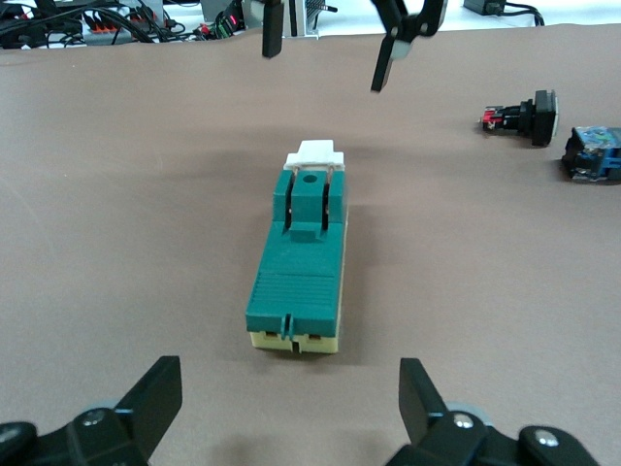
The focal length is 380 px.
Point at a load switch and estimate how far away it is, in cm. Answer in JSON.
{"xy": [299, 261], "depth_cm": 19.8}
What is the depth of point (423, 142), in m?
0.35
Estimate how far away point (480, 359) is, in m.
0.18
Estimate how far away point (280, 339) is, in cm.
18.7
